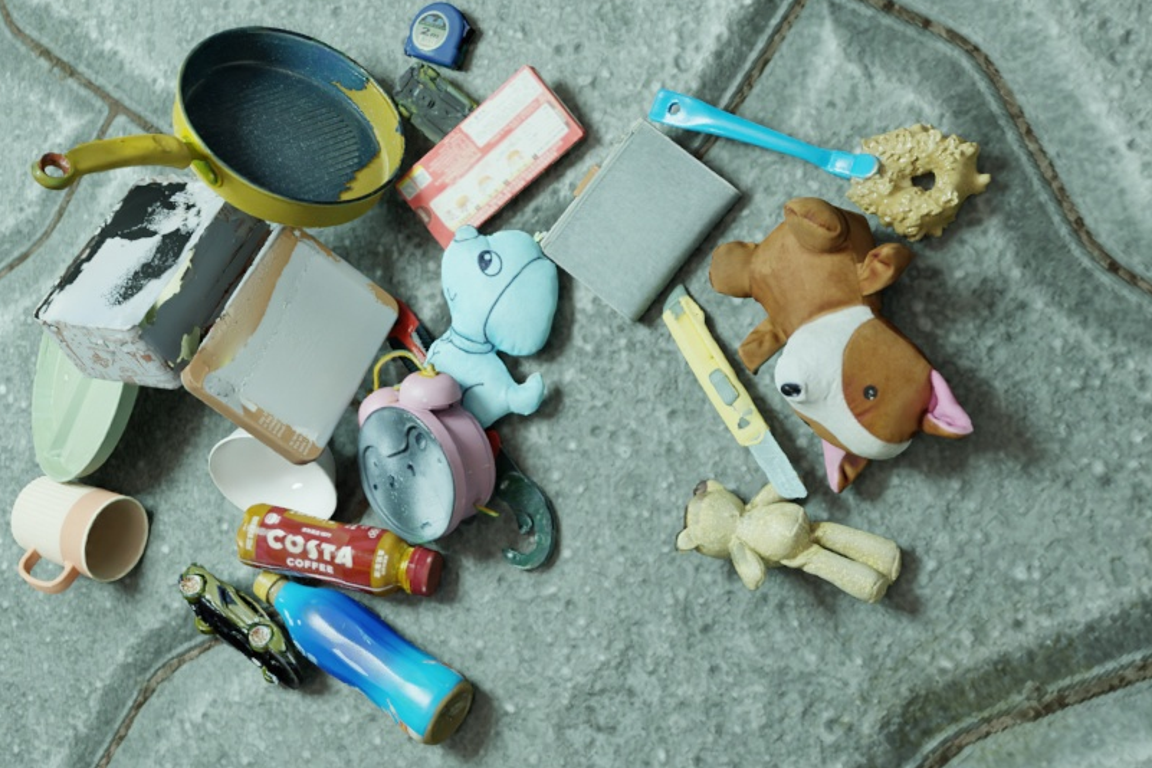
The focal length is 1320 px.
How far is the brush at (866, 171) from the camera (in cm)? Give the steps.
Edge pixels: (658, 90), (961, 205)
Physical size across the line of sight: about 23.9 cm
Apparent size = sqrt((961 - 658)^2 + (205 - 90)^2) = 324 px
Distance from the camera = focal length * physical size / apparent size = 1320 * 23.9 / 324 = 97.4 cm
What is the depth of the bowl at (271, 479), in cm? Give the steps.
Edge pixels: (207, 461), (337, 493)
Physical size across the line of sight: about 11.7 cm
Apparent size = sqrt((337 - 207)^2 + (493 - 461)^2) = 134 px
Distance from the camera = focal length * physical size / apparent size = 1320 * 11.7 / 134 = 115.3 cm
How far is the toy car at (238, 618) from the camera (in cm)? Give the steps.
Edge pixels: (179, 578), (311, 675)
Physical size across the line of sight: about 14.7 cm
Apparent size = sqrt((311 - 179)^2 + (675 - 578)^2) = 164 px
Distance from the camera = focal length * physical size / apparent size = 1320 * 14.7 / 164 = 118.3 cm
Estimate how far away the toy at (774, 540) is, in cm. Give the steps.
Edge pixels: (687, 503), (885, 594)
Physical size across the line of sight: about 15.8 cm
Apparent size = sqrt((885 - 687)^2 + (594 - 503)^2) = 218 px
Distance from the camera = focal length * physical size / apparent size = 1320 * 15.8 / 218 = 95.7 cm
